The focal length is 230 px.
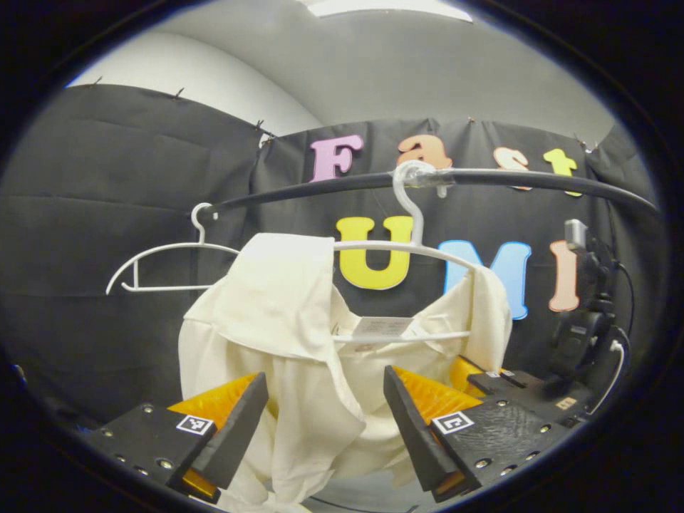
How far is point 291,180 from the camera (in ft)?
3.687

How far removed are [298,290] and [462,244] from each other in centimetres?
66.3

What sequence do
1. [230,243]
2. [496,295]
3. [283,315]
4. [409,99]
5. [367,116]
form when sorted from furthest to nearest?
[367,116] → [409,99] → [230,243] → [496,295] → [283,315]

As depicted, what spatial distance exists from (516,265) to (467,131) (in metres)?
0.689

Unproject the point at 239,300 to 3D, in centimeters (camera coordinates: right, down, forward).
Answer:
(-8.3, 4.1, 16.8)

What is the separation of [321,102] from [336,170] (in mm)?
1758

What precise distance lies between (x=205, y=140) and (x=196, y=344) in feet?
4.165

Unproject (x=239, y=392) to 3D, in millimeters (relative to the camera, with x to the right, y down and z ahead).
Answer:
(-61, 94, 104)

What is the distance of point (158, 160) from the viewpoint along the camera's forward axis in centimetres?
71.2

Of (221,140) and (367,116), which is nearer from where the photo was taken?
(221,140)

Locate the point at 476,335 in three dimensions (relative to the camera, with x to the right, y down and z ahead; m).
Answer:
(0.160, 0.103, 0.220)

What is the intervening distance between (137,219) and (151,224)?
0.251ft

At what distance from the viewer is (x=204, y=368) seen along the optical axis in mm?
160

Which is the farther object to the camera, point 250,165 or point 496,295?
point 250,165

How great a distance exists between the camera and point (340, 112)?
214.1cm

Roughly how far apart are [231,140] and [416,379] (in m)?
1.464

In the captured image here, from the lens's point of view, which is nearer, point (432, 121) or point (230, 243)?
point (432, 121)

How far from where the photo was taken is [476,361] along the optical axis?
0.208 m

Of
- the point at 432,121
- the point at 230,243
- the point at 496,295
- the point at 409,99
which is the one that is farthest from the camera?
the point at 409,99

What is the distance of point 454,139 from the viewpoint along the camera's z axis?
78.7cm

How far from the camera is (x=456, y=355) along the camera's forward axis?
240 mm

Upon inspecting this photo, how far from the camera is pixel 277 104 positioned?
63.54 inches

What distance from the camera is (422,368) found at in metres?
0.257
